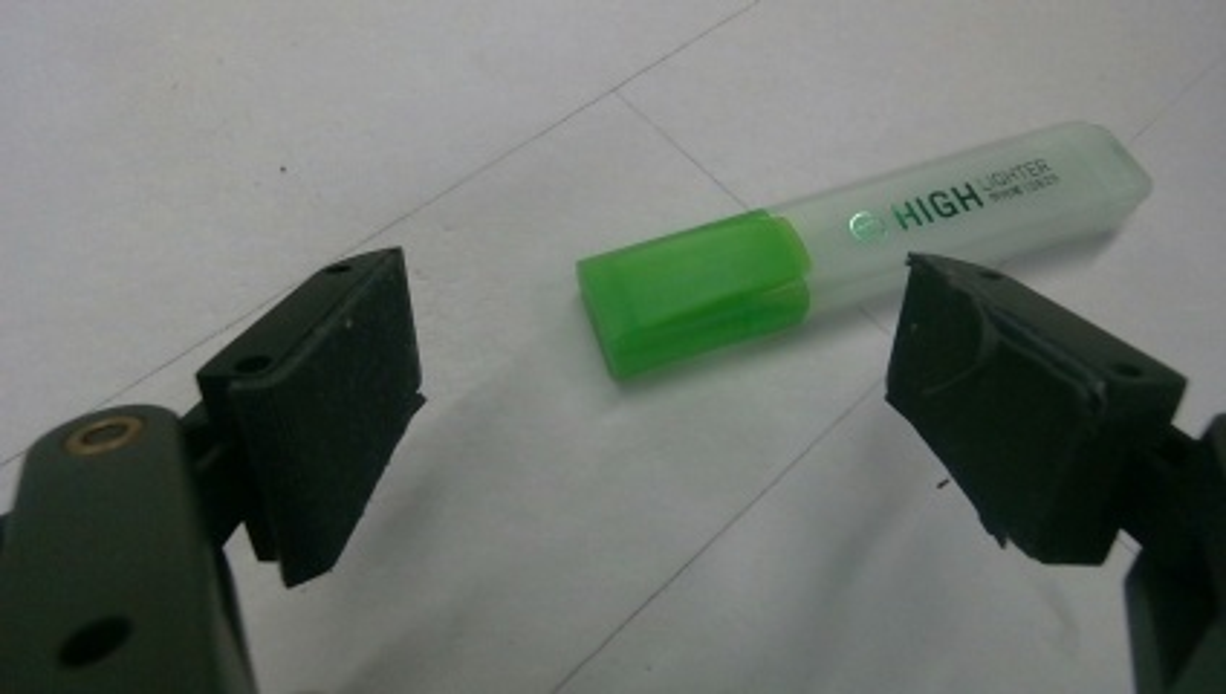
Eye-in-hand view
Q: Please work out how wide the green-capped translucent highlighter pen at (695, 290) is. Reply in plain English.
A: 0.9 in
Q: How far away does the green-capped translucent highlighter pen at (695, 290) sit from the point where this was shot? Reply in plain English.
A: 4.6 in, roughly.
